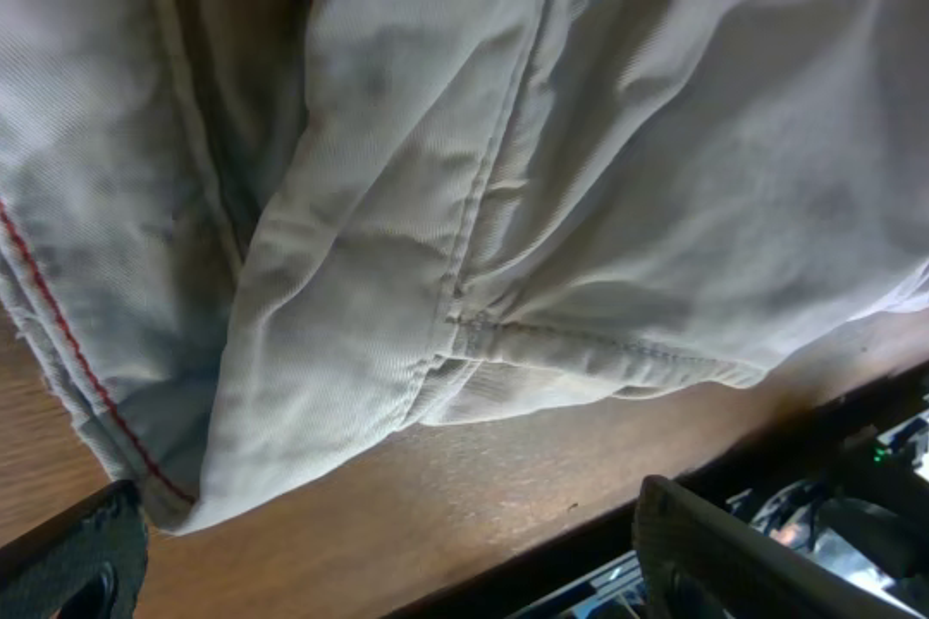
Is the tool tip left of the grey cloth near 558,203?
Yes

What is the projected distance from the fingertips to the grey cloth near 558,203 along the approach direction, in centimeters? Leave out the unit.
4.5

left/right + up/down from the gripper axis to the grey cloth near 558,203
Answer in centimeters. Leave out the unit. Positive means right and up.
3.5, 4.1

